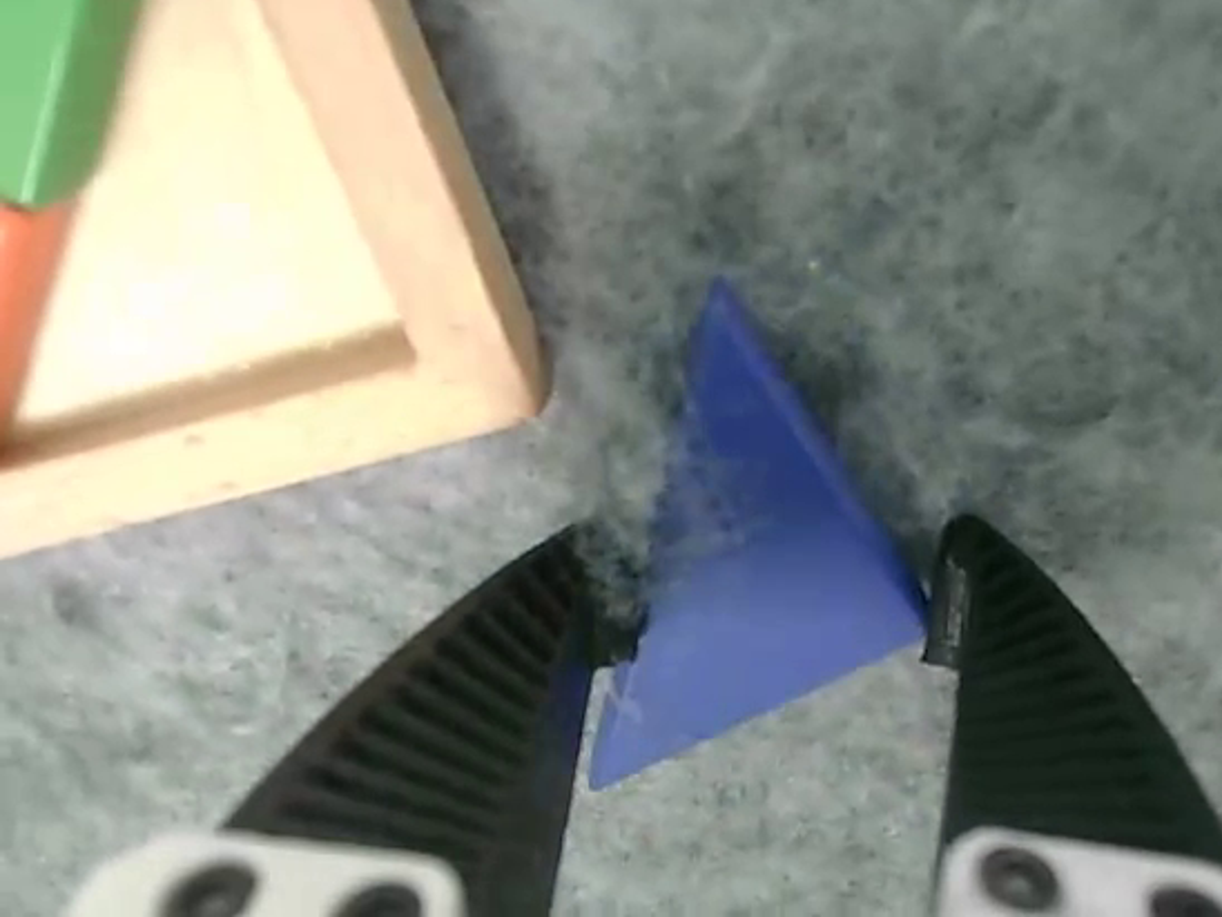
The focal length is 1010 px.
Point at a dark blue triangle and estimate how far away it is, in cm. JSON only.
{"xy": [750, 518], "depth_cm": 11.0}
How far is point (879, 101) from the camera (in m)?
0.097
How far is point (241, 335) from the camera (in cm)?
10.9
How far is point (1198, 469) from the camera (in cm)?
11.1
